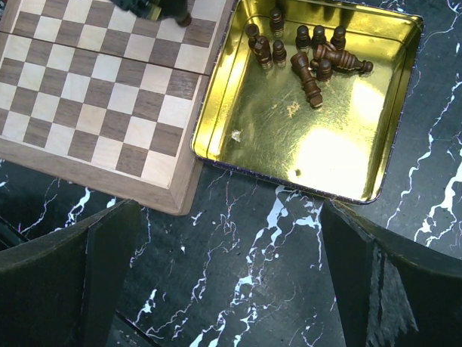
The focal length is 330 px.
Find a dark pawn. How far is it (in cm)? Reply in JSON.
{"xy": [303, 40], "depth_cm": 32.5}
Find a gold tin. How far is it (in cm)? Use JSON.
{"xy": [318, 150], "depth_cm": 32.5}
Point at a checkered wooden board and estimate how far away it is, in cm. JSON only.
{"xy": [65, 14], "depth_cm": 37.4}
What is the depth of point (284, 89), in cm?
33.8
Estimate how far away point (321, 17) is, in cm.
31.7
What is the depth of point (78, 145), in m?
0.352
